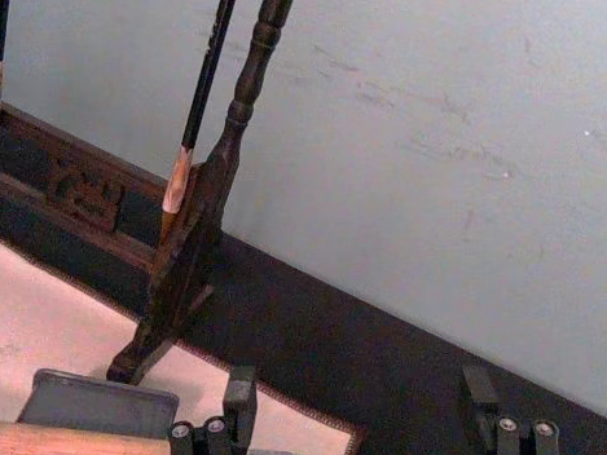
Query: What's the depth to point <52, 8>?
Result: That's 46.6 cm.
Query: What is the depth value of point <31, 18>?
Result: Estimated at 47.6 cm.
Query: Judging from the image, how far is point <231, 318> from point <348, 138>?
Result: 17.1 cm
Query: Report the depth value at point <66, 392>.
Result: 22.2 cm from the camera.
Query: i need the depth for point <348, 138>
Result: 41.7 cm.
